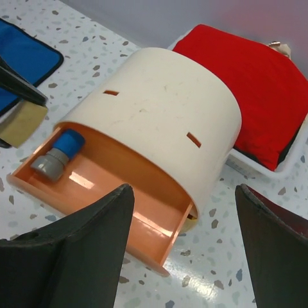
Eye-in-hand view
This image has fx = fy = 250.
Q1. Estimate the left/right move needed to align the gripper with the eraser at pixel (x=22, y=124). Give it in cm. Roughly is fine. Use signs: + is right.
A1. -10

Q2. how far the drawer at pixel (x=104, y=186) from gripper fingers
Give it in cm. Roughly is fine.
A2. 19

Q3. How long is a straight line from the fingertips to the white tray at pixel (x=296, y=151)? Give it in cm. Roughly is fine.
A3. 42

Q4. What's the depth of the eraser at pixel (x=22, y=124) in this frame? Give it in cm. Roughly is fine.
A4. 15

